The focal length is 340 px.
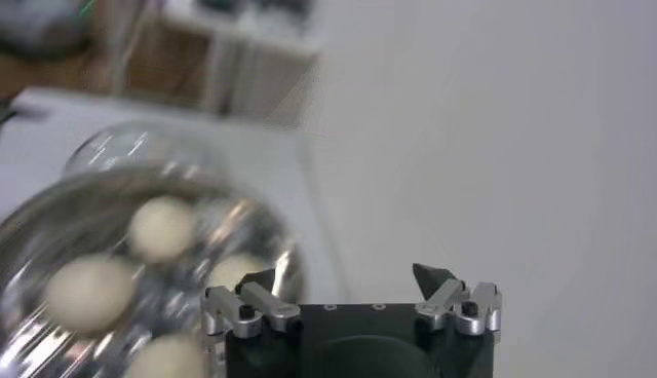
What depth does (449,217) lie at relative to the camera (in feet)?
1.481

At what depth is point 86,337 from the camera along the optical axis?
33.0 centimetres

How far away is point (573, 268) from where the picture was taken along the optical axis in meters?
0.309

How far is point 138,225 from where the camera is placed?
1.313 feet

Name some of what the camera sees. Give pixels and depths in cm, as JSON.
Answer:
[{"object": "steamer", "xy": [41, 222], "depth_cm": 35.3}]

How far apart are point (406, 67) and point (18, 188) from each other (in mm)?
677

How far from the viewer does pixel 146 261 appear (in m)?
0.404

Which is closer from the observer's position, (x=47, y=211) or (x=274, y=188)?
(x=47, y=211)

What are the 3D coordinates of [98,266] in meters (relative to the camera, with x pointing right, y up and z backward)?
(-0.242, -0.074, -0.348)

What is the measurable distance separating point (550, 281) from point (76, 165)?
757mm

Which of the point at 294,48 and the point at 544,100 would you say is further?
the point at 294,48

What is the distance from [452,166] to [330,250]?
346 millimetres

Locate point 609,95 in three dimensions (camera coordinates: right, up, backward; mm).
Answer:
(247, 89, -298)

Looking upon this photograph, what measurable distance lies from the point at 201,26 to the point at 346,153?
425 mm

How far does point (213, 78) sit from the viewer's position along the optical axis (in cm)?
114.3

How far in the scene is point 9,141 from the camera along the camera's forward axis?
60.7 centimetres

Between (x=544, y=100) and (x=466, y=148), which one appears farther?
(x=466, y=148)

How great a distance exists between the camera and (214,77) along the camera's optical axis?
1142mm
